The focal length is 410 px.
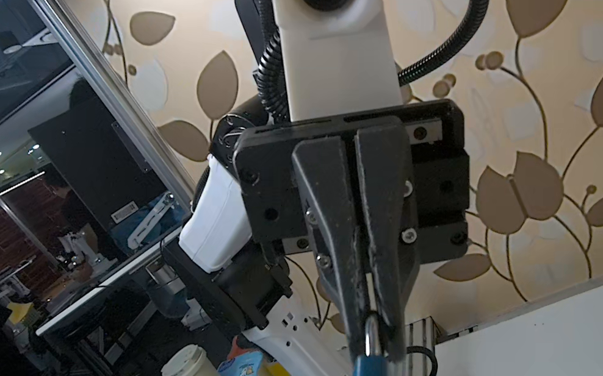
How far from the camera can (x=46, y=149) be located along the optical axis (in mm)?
890

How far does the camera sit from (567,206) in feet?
2.20

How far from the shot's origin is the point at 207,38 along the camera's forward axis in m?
0.74

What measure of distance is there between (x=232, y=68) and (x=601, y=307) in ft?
2.40

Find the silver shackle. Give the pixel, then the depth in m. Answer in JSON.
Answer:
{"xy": [371, 336], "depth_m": 0.111}

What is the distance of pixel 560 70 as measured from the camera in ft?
1.94

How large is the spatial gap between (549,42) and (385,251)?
0.62 metres

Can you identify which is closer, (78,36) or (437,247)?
(437,247)

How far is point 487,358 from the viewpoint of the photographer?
669mm

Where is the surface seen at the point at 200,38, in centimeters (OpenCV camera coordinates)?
(-16.1, -23.7, 73.9)

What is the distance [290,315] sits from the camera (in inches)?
20.62

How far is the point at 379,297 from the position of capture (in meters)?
0.12

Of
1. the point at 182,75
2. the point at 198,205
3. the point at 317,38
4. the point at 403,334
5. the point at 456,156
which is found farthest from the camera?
the point at 182,75

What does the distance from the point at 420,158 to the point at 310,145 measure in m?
0.05

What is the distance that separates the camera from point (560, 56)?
1.918 feet

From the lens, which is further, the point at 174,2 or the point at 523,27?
the point at 174,2

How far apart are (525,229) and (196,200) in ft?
1.95

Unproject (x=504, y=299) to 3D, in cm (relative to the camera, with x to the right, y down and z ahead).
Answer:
(41.5, 21.3, 77.3)
